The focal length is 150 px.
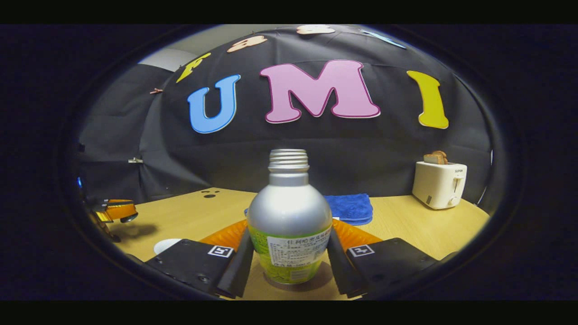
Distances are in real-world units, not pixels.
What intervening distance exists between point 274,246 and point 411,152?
503mm

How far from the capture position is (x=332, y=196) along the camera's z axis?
475 millimetres

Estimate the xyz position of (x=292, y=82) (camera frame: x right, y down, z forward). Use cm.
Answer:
(0.8, -31.2, 39.3)

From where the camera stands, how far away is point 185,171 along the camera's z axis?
532mm

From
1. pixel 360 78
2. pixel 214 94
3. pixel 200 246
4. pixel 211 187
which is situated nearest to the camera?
pixel 200 246

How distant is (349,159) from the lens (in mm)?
425

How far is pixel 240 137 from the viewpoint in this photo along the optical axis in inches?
19.98

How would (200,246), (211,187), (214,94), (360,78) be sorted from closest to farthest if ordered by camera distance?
(200,246), (360,78), (214,94), (211,187)

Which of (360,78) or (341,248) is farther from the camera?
(360,78)

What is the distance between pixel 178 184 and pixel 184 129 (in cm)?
29.7

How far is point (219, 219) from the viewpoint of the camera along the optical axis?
1.148ft

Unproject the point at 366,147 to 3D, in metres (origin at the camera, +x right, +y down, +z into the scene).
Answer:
(0.238, -0.068, 0.396)

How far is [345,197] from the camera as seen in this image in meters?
0.445

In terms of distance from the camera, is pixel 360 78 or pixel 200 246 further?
pixel 360 78

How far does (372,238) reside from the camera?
0.083 meters

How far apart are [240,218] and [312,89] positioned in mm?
490

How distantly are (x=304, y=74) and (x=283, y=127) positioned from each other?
0.223 meters

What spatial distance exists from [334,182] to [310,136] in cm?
18.8

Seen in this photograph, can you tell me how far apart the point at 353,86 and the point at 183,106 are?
724 millimetres

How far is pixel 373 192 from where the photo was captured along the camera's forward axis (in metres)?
0.437

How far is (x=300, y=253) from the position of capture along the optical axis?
3.23 inches

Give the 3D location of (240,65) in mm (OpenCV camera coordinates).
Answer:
(-200, -467, 417)

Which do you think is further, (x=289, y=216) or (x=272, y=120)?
(x=272, y=120)
